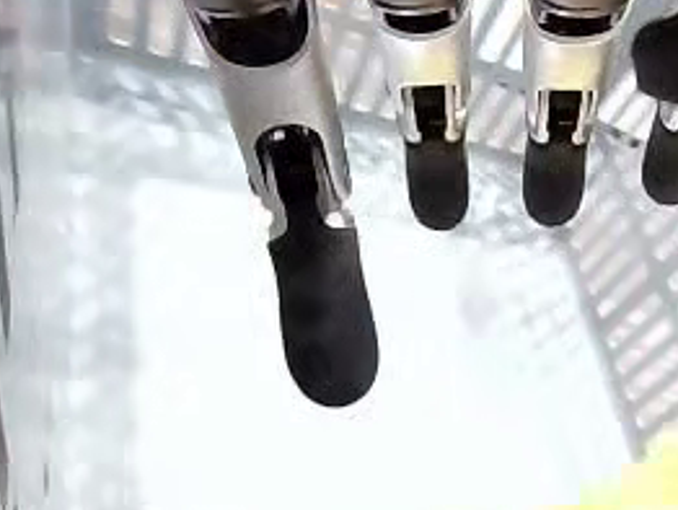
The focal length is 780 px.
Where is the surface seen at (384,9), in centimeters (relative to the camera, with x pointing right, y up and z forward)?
(0.9, 4.3, 15.1)

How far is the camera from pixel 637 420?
0.336 meters

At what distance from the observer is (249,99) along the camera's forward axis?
5.33 inches

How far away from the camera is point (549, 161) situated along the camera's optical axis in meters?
0.184

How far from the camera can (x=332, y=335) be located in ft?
0.473

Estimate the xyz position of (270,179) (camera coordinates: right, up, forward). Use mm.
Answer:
(-11, 12, 143)

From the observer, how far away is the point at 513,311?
0.371 meters

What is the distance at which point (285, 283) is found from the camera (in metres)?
0.145

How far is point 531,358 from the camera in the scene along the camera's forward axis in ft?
1.167

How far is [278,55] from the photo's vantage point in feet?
0.427

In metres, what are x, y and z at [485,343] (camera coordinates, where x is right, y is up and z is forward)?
(0.066, -0.039, 0.355)

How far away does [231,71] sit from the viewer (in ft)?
0.436
